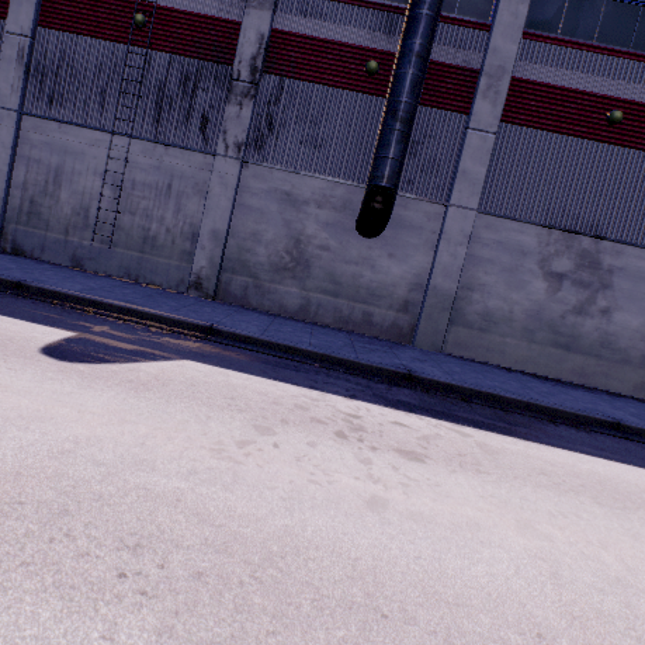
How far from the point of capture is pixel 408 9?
42.2ft

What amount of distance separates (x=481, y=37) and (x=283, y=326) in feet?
37.4

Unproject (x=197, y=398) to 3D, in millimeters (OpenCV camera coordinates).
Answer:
(-1942, 1143, 6881)

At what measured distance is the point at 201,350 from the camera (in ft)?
31.6

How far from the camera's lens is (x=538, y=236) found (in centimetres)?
1536

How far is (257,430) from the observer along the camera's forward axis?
6.28 meters

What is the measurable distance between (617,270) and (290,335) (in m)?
11.3

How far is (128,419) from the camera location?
560cm

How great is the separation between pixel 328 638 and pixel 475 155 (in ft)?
48.2

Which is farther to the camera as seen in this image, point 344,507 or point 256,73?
point 256,73

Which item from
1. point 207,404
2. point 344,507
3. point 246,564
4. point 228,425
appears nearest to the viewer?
point 246,564

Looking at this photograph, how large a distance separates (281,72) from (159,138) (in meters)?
4.74

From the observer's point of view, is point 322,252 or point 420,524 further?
point 322,252

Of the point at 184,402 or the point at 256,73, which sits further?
the point at 256,73

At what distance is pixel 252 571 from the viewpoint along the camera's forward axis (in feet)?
11.9

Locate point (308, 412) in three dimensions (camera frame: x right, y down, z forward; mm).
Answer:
(-261, 1447, 7506)

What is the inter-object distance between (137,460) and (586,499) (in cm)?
615

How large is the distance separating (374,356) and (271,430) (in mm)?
6289

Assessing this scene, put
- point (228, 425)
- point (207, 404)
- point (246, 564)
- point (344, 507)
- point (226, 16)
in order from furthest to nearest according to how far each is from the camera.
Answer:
point (226, 16) > point (207, 404) > point (228, 425) > point (344, 507) > point (246, 564)

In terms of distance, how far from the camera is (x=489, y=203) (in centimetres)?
1519

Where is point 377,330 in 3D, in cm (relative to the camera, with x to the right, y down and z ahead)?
(183, 23, 1578)

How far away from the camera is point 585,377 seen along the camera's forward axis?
16.1 meters

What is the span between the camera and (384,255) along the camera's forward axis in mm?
15404
